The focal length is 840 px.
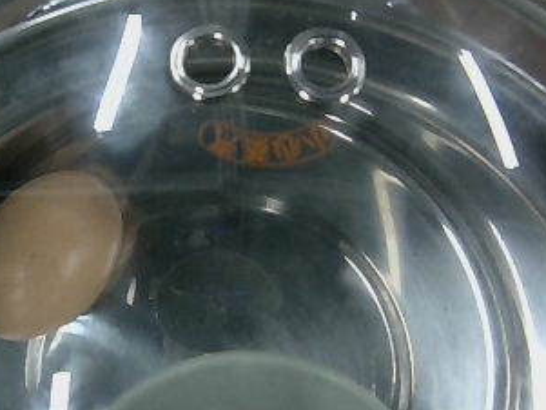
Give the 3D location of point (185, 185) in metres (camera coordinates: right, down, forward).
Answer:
(-0.026, -0.006, 0.246)

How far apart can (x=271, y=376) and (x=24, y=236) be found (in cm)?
11.3

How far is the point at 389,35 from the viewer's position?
0.202 meters

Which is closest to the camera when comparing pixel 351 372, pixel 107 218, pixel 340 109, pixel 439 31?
pixel 439 31

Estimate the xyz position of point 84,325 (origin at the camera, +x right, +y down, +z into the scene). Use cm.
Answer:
(-5.9, 3.8, 25.7)

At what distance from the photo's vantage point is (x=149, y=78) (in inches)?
8.35

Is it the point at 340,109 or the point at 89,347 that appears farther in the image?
the point at 89,347

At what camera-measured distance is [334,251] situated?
0.263m

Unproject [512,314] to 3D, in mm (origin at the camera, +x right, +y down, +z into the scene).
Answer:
(66, 30, 241)

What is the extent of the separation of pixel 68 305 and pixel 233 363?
0.113 metres

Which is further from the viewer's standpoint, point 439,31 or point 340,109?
point 340,109

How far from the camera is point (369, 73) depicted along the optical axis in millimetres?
212

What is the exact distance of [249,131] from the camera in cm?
23.1

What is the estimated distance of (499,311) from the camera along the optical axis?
9.59 inches

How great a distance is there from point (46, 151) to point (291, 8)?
0.248ft

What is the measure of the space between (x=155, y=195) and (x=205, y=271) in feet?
0.108

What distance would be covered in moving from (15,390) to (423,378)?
126mm

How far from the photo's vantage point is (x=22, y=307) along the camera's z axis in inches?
9.71

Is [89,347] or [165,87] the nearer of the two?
[165,87]

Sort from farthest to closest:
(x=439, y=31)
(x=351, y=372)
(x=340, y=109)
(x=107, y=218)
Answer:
(x=351, y=372)
(x=107, y=218)
(x=340, y=109)
(x=439, y=31)

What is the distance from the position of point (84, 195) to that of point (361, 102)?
8.3 cm

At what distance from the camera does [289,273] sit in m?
0.267

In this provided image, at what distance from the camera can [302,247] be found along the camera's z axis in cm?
26.4
